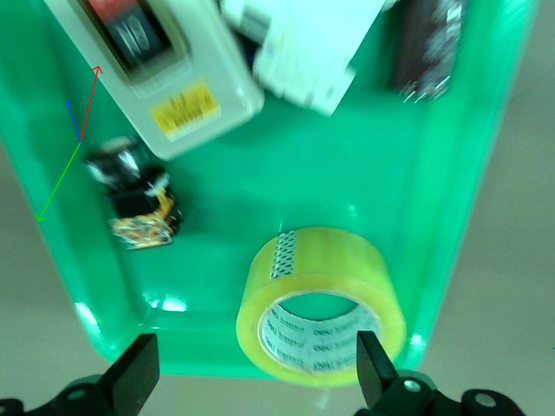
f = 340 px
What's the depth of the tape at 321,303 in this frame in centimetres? About 27.0cm from the camera.
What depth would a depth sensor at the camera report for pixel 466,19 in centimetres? Around 16.1cm.
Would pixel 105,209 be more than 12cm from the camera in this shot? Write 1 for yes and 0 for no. 1
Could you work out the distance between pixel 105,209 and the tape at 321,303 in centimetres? About 17.5cm.
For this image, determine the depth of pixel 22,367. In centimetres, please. About 33.8cm.
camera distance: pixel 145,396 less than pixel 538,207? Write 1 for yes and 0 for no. 1
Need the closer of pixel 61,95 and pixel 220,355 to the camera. The nearer one is pixel 61,95.
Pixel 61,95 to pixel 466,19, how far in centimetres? Just about 22.1cm.
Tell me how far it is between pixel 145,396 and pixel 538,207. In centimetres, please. Just about 25.0cm.
